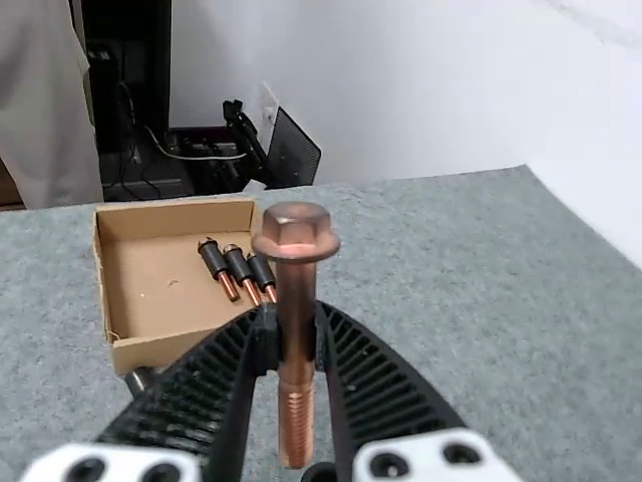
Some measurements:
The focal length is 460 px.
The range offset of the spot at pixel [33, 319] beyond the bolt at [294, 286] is 0.277 metres.
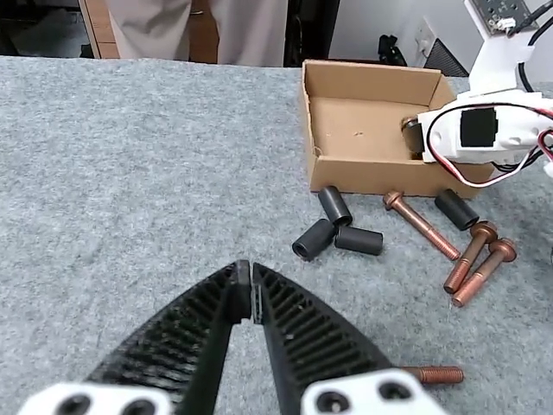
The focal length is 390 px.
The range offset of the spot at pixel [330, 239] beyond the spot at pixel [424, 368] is 0.064 metres.
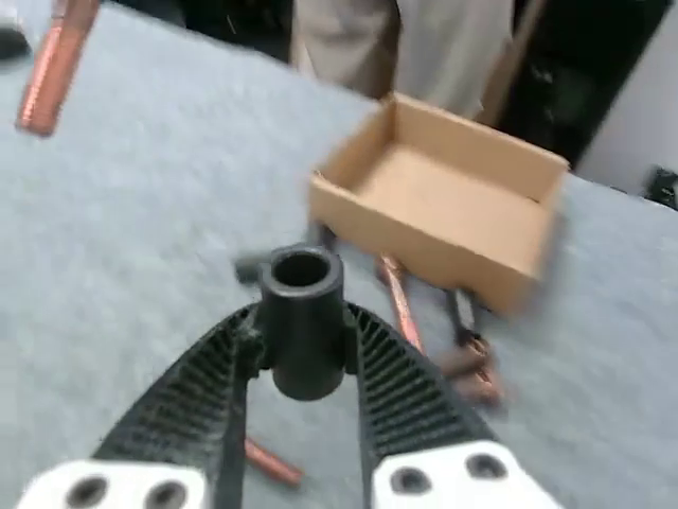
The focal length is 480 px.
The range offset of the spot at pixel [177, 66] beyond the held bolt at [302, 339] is 0.383 metres.
